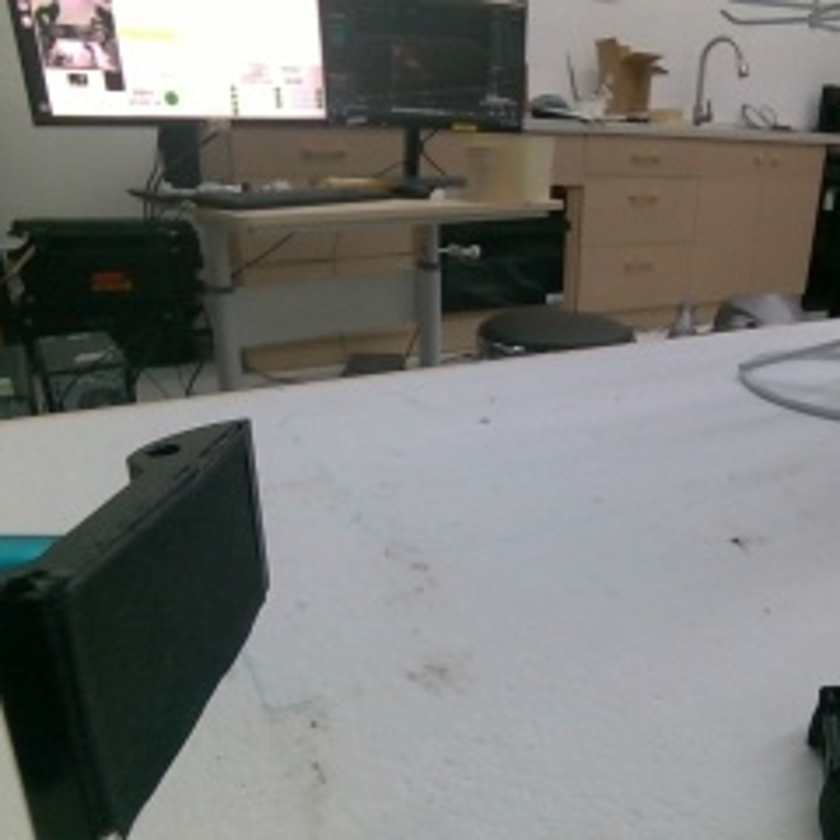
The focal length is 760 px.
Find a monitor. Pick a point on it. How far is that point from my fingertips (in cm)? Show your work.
Where the fingertips would meet: pixel (586, 470), depth ≈ 11.4 cm
Monitor: pixel (138, 61), depth ≈ 144.9 cm
Forward = object depth - fingertip depth = 144.9 - 11.4 = 133.5 cm
Right of the fingertips ≈ -74.7 cm
Down from the fingertips ≈ -69.7 cm
Total distance = √(forward² + right² + down²) = √(133.5² + (-74.7)² + (-69.7)²) = 168.1 cm
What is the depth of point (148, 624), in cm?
6.5
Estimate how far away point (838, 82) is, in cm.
359.6
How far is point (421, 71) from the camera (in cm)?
186.9
